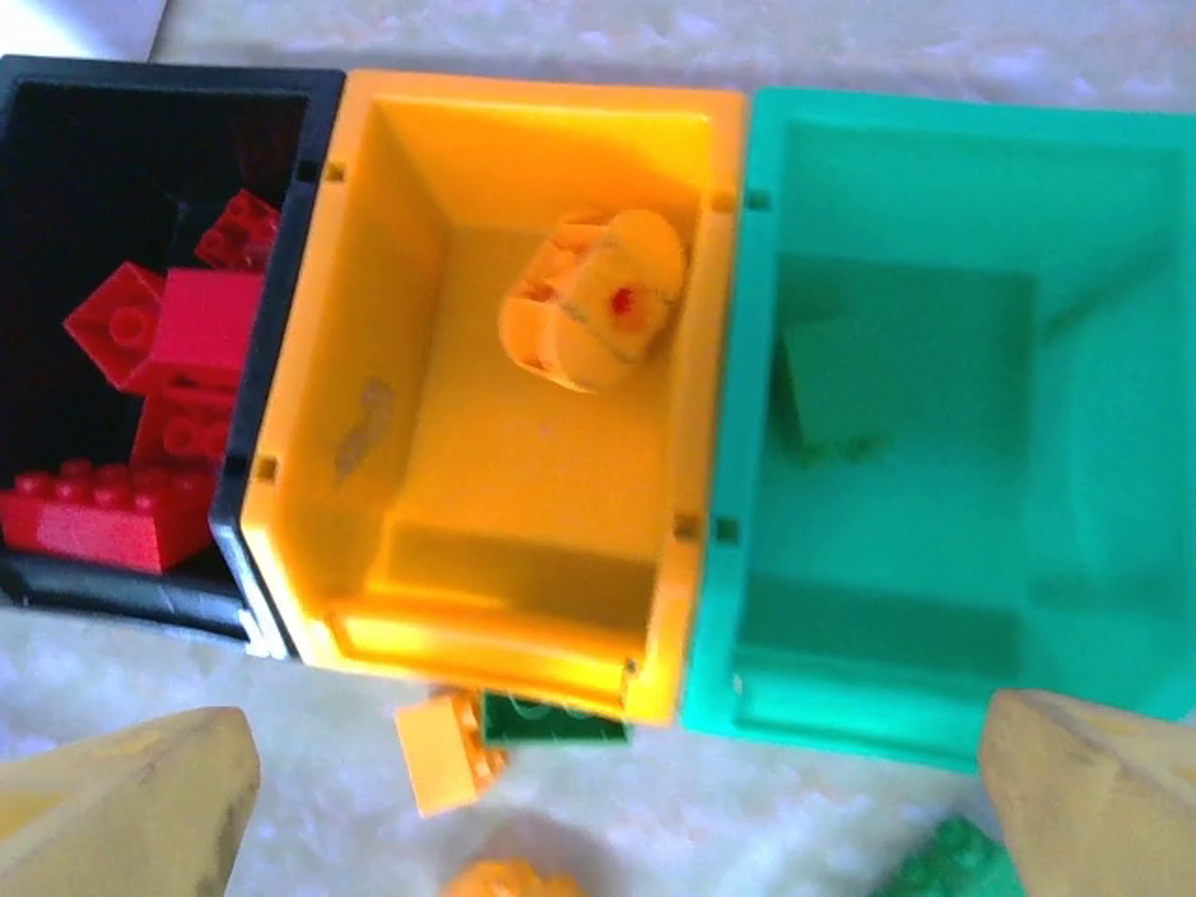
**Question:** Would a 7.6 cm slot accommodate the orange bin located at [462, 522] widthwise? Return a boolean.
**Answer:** False

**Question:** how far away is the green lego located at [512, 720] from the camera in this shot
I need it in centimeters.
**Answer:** 23.5 cm

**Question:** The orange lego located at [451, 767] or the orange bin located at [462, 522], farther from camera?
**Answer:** The orange bin

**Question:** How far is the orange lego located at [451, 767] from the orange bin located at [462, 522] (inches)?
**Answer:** 3.3 in

